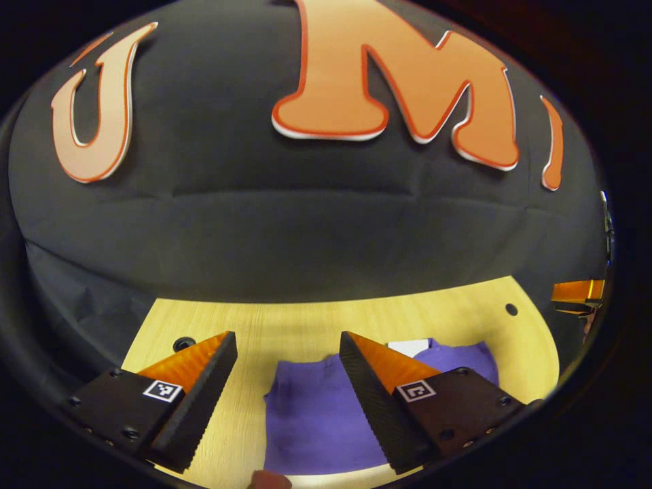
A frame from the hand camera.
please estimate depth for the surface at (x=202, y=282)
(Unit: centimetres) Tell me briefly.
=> 36.5cm or so.
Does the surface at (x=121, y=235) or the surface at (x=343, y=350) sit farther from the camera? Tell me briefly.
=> Farther: the surface at (x=121, y=235)
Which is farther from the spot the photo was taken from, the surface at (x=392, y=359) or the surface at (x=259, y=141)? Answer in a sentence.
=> The more distant is the surface at (x=259, y=141).
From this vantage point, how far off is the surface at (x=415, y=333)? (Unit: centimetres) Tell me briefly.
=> Roughly 41.4cm from the viewpoint.
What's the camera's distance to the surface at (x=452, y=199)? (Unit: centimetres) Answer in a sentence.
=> I'd estimate 27.6cm.
